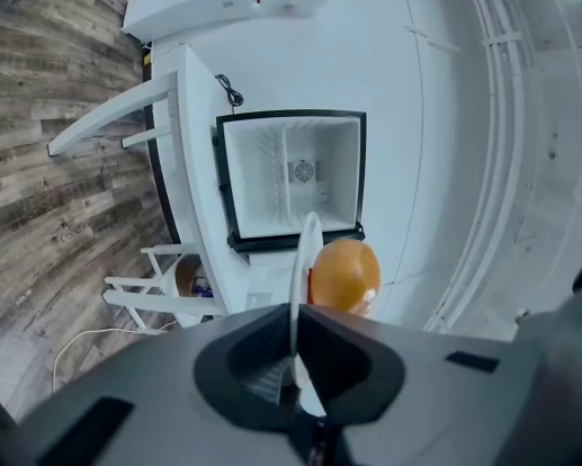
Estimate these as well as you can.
closest to lens, the spot at (449, 203) or the spot at (295, 313) - The spot at (295, 313)
depth at the spot at (412, 238) - 152 centimetres
the spot at (349, 141) z distance from camera - 52 centimetres
the spot at (242, 185) depth from viewpoint - 67 centimetres
the spot at (218, 93) depth estimate - 48 centimetres
distance from camera to the spot at (418, 229) - 148 centimetres
